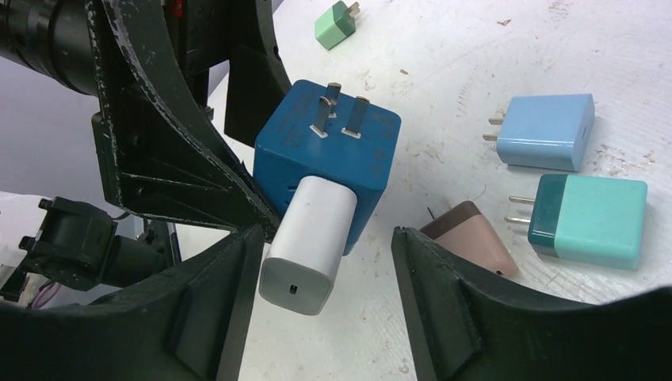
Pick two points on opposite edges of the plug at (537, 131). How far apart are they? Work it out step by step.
Physical size ~ 4.2 cm
Edges: (534, 166), (541, 96)
Apparent size = sqrt((541 - 534)**2 + (166 - 96)**2) = 70 px
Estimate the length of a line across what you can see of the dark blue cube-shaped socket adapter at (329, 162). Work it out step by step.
Physical size ~ 5.9 cm
Edges: (264, 126), (383, 191)
Apparent size = sqrt((383 - 264)**2 + (191 - 126)**2) = 136 px
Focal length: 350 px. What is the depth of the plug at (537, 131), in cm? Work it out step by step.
Depth = focal length * physical size / apparent size = 350 * 4.2 / 70 = 21.0 cm
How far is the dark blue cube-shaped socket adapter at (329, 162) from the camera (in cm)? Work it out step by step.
Depth = focal length * physical size / apparent size = 350 * 5.9 / 136 = 15.2 cm
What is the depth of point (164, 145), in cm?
15.5
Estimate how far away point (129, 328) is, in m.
0.055
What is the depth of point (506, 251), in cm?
18.9
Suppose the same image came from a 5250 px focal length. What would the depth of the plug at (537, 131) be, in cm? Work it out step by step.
Depth = focal length * physical size / apparent size = 5250 * 4.2 / 70 = 315.0 cm
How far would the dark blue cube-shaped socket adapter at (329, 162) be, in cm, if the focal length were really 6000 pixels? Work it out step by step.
Depth = focal length * physical size / apparent size = 6000 * 5.9 / 136 = 260.3 cm
